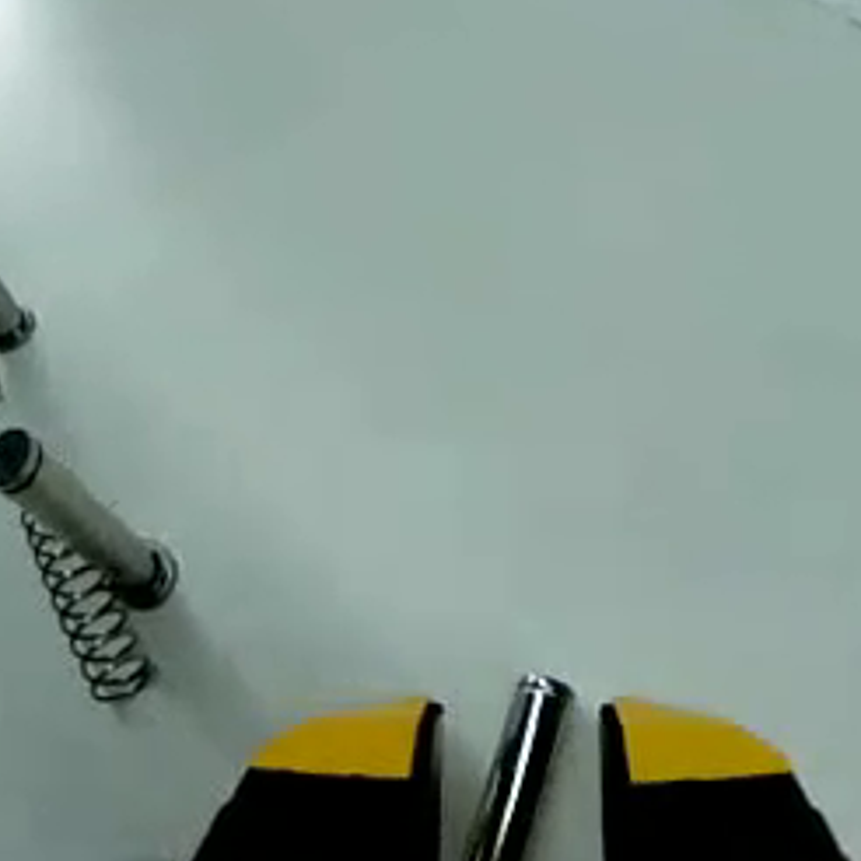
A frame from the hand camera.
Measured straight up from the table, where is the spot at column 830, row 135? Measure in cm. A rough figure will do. 0cm
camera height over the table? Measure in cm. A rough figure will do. 15cm
